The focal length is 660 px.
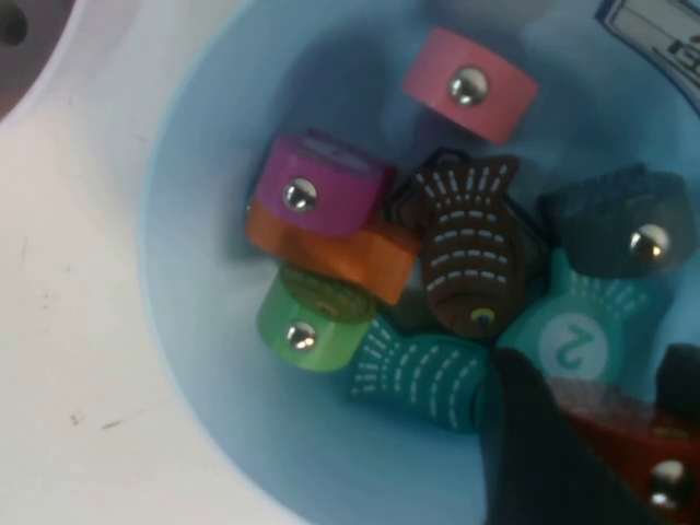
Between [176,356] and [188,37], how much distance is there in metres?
0.083

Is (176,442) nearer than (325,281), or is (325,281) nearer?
(325,281)

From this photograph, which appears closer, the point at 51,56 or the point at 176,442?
the point at 51,56

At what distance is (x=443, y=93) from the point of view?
0.389 ft

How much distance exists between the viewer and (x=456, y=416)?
16.0 cm

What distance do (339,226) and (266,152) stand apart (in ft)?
0.086

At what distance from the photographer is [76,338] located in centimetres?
19.8

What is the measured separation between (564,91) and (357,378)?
82mm

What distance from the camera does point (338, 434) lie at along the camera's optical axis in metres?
0.160

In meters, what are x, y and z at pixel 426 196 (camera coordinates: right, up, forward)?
(0.019, 0.017, 0.148)

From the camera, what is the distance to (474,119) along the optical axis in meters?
0.121

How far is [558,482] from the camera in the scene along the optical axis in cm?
7.2

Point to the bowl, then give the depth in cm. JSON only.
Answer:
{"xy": [197, 328], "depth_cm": 14.3}

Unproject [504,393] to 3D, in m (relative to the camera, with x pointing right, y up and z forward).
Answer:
(0.025, -0.019, 0.101)

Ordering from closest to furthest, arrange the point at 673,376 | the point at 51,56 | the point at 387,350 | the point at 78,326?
1. the point at 673,376
2. the point at 51,56
3. the point at 387,350
4. the point at 78,326

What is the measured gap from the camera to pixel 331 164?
0.134m

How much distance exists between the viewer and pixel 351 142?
15.8cm

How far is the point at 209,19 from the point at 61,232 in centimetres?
7.4
